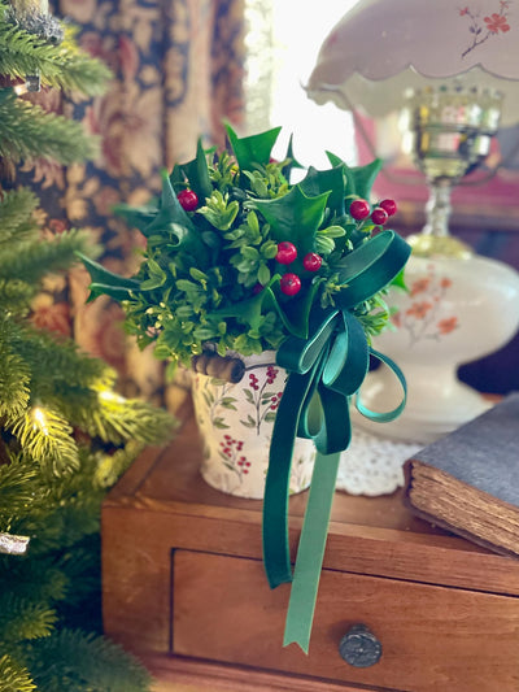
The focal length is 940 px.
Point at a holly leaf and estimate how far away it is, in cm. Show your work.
Location: (293, 217)
Endpoints: (251, 204), (319, 223)
Apparent size = √((319 − 251)² + (223 − 204)²) = 71 px
True size ≈ 4.5 cm
Distance = focal length × true size / apparent size = 940 × 4.5 / 71 = 59.6 cm
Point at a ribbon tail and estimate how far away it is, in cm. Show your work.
Location: (282, 482)
Endpoints: (271, 586), (292, 373)
Apparent size = √((292 − 271)² + (586 − 373)²) = 214 px
True size ≈ 14.3 cm
Distance = focal length × true size / apparent size = 940 × 14.3 / 214 = 62.8 cm
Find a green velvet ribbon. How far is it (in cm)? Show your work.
Location: (322, 422)
Endpoints: (287, 640), (376, 235)
Apparent size = √((376 − 287)² + (640 − 235)²) = 415 px
True size ≈ 27.5 cm
Distance = focal length × true size / apparent size = 940 × 27.5 / 415 = 62.3 cm
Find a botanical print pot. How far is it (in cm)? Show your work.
Location: (245, 429)
Endpoints: (243, 357), (257, 499)
Apparent size = √((257 − 243)² + (499 − 357)²) = 143 px
True size ≈ 10.3 cm
Distance = focal length × true size / apparent size = 940 × 10.3 / 143 = 67.7 cm
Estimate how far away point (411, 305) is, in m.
0.84
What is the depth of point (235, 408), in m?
0.67
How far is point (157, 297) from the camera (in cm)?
64.0
